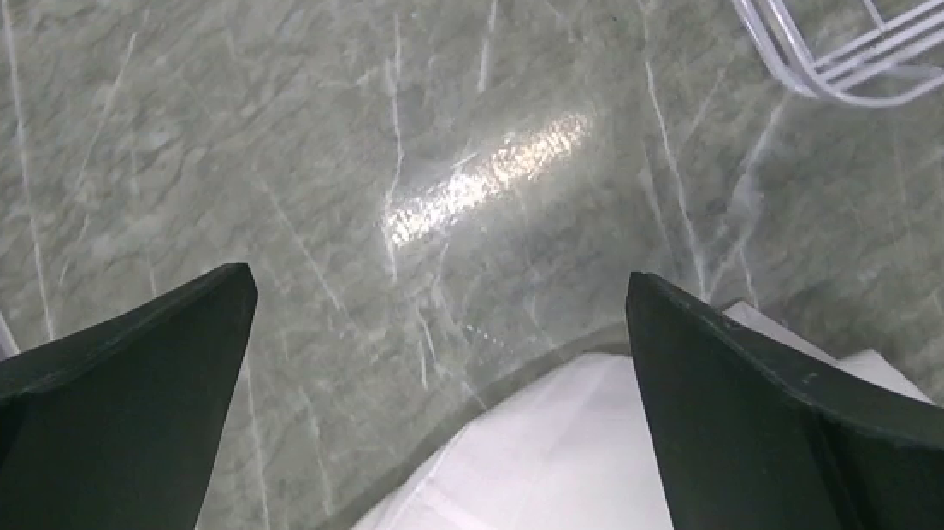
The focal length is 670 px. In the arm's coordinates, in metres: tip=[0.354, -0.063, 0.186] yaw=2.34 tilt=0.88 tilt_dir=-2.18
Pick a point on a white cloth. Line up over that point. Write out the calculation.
White cloth: at (537, 512)
Going straight down, the gripper lands at: (537, 234)
Gap right in the image ≈ 0.007 m
Gap up in the image ≈ -0.117 m
Image right, in the arm's axes = (cos(yaw), sin(yaw)) = (cos(2.34), sin(2.34)) = (-0.696, 0.718)
Image up, in the arm's axes = (-sin(yaw), cos(yaw)) = (-0.718, -0.696)
Move = gap right × image right + gap up × image up = 0.007 × (-0.696, 0.718) + (-0.117) × (-0.718, -0.696) = (0.079, 0.086) m
New position = tip + move = (0.354, -0.063) + (0.079, 0.086) = (0.433, 0.023) m
Distance to move = √(0.079² + 0.086²) = 0.117 m
Already lined up (within 0.02 m)? 0.117 ≥ 0.02, so no
